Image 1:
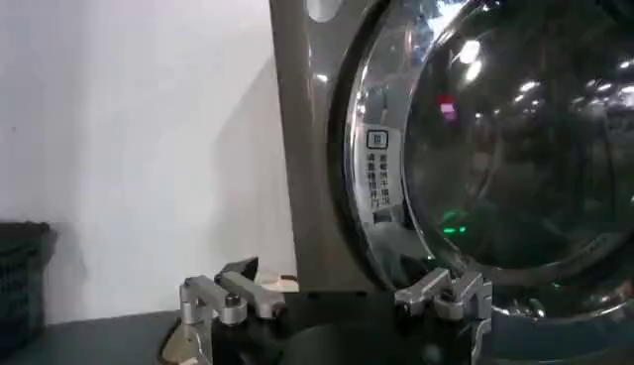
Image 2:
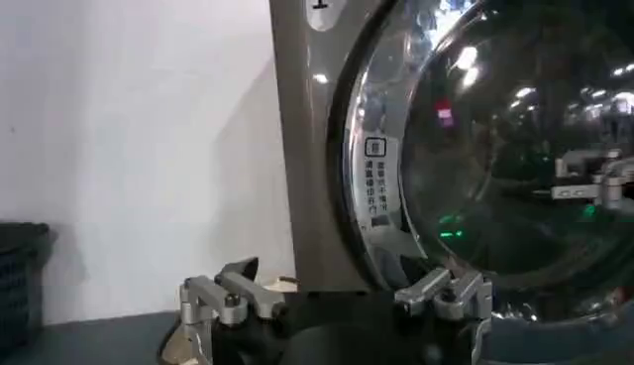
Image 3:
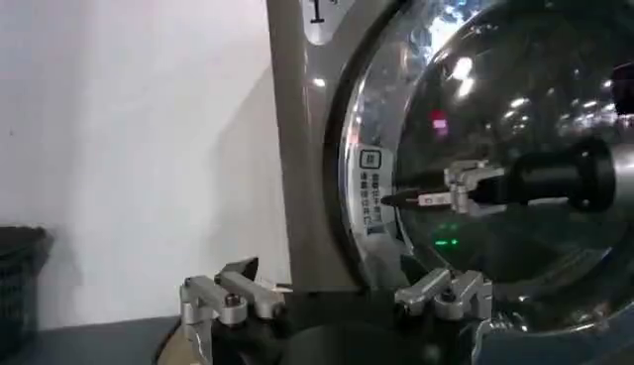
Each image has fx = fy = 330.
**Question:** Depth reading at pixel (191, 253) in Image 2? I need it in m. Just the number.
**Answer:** 1.28

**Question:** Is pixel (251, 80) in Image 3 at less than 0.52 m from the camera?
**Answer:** No

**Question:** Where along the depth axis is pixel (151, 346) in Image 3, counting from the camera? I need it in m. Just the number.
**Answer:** 1.15

